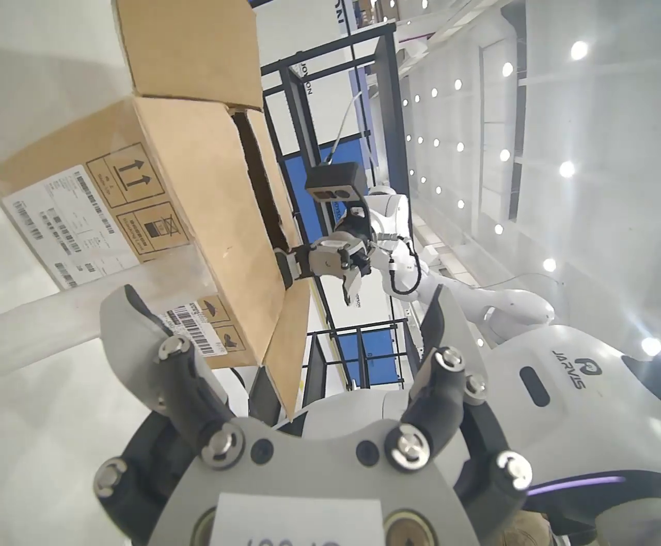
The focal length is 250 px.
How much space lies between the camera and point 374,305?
11.485ft

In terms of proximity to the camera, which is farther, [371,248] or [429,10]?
[429,10]

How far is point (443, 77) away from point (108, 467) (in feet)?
23.98

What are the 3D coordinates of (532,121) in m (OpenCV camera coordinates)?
(3.715, -2.673, 3.939)

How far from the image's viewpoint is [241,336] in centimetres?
22.5

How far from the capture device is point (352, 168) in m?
0.27

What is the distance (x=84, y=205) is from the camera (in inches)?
6.61

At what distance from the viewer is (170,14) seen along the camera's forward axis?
0.496 ft

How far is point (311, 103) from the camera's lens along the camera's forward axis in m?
2.56

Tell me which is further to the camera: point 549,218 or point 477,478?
point 549,218

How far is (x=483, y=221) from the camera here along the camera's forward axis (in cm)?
565.5

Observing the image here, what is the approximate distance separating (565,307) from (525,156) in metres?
2.89

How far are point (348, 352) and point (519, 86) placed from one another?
5282 millimetres

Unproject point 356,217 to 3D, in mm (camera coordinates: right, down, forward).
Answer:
(59, -86, 357)

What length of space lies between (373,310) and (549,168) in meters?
3.97

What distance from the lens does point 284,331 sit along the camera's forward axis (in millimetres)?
322

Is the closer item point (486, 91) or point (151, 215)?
point (151, 215)

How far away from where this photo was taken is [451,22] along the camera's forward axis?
3.89 meters

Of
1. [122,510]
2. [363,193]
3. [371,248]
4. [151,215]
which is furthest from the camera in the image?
[371,248]

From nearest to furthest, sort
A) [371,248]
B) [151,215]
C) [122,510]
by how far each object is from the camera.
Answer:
[122,510], [151,215], [371,248]

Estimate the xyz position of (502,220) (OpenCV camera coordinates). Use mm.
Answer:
(3984, -1226, 5138)

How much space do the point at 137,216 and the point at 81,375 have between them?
0.530ft

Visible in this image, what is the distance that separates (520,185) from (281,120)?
4759 mm
